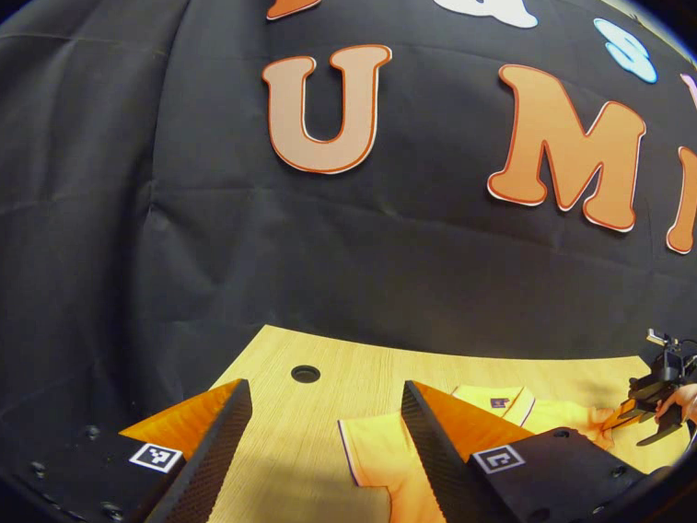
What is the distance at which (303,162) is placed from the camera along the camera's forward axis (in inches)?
21.39

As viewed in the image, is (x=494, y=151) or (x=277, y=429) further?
(x=494, y=151)

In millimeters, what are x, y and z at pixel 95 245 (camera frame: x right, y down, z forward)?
(-506, -36, 429)

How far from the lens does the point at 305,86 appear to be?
0.47 m

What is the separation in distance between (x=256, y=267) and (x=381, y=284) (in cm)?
27.3

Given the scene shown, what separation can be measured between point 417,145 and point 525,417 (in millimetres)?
567

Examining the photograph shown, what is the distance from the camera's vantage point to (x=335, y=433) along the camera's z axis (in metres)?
0.35

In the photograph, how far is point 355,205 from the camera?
0.55 m

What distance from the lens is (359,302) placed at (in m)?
0.64

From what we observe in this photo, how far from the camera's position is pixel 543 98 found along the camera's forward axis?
35.2cm

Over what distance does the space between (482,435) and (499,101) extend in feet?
1.75

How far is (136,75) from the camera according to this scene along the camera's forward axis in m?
0.38

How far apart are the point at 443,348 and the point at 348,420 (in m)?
0.34

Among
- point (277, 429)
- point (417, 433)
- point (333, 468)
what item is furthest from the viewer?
point (277, 429)

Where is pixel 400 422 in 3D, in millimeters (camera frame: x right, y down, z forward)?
(83, 277, 383)

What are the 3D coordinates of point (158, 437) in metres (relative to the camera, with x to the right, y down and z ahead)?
(-0.069, 0.075, 0.073)

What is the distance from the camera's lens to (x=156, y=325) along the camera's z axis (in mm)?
614

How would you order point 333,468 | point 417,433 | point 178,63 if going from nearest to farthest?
point 417,433, point 333,468, point 178,63

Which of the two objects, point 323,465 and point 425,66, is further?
point 425,66

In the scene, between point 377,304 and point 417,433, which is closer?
point 417,433

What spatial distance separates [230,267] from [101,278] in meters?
0.30

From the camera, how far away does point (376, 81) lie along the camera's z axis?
431 millimetres

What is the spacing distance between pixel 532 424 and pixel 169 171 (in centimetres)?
88.7
